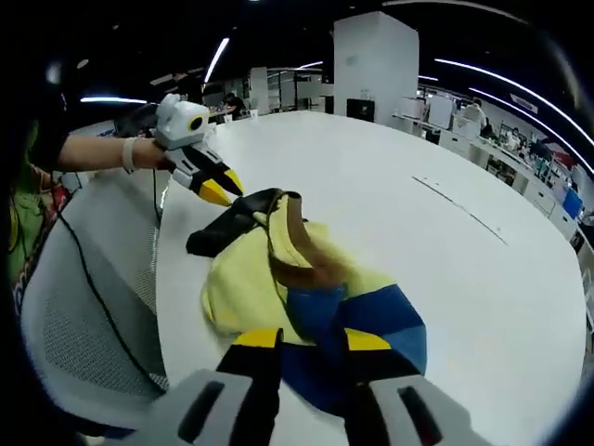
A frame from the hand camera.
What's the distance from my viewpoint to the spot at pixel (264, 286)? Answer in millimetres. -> Roughly 161 millimetres from the viewpoint.
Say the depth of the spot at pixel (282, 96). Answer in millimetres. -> About 4792 millimetres.
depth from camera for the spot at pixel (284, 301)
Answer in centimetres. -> Estimated at 15.6 centimetres.
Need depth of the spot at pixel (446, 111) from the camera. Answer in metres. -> 1.440 metres, roughly.
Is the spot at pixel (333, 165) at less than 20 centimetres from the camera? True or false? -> False
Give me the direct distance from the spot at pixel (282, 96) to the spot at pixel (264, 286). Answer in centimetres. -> About 639.4 centimetres.
